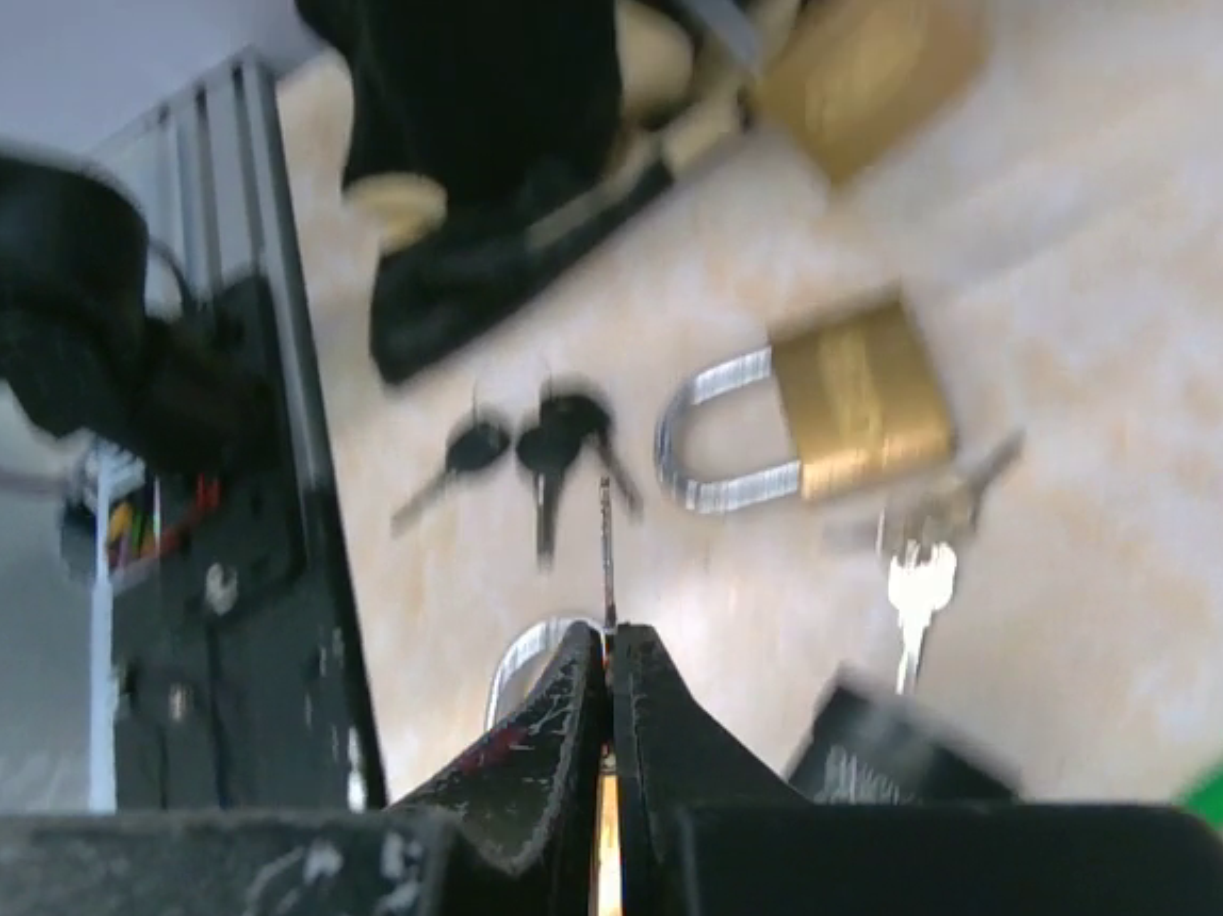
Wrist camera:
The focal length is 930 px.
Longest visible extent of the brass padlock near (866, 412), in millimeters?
~101 mm
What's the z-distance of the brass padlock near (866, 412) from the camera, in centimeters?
~30.6 cm
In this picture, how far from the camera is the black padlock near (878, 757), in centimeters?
~24.7 cm
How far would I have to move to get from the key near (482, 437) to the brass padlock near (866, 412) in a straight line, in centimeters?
~15.8 cm
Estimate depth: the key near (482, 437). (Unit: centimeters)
~37.9 cm
